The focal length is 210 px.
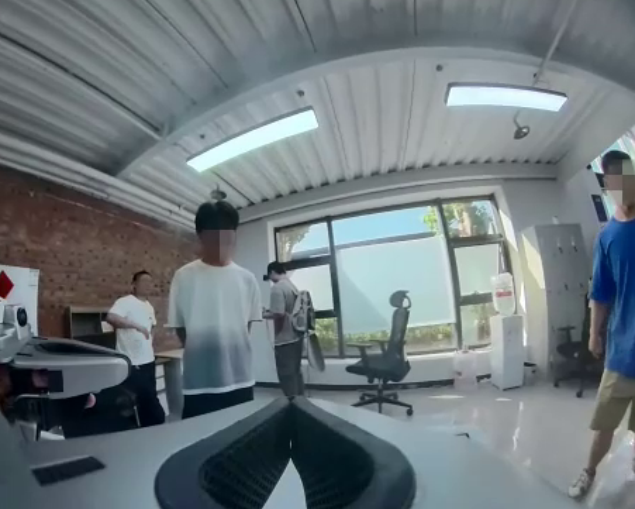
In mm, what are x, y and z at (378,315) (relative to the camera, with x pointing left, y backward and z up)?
(-892, -2992, -852)

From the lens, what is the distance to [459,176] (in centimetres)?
279.5

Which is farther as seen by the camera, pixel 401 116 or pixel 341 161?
pixel 341 161

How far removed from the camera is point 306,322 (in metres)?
1.887

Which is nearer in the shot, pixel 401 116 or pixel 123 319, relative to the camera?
pixel 123 319

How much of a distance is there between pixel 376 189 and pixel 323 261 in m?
1.304

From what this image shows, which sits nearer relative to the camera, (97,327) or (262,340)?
(97,327)

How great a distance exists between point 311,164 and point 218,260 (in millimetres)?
2137

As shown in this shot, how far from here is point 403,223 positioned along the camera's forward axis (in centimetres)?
323.7

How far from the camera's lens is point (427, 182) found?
2.905 metres

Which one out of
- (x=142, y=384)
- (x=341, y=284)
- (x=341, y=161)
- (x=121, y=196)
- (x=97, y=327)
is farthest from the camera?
(x=341, y=284)

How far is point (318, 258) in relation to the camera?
132.44 inches

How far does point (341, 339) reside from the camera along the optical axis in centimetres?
298.1

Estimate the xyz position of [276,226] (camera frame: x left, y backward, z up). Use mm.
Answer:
(682, -3619, 488)

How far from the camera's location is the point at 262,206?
11.044ft

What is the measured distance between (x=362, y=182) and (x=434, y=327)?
2281 mm

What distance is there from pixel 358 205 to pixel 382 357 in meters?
2.125

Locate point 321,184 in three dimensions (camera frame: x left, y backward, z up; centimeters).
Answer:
(-7.2, -317.4, 103.7)

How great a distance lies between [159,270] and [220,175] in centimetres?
147.2

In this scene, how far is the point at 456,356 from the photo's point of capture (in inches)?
88.80

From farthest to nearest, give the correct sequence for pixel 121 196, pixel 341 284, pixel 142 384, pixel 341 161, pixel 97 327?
pixel 341 284
pixel 341 161
pixel 121 196
pixel 97 327
pixel 142 384

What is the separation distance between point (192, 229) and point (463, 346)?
4309mm

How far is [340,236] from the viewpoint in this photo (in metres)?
3.400
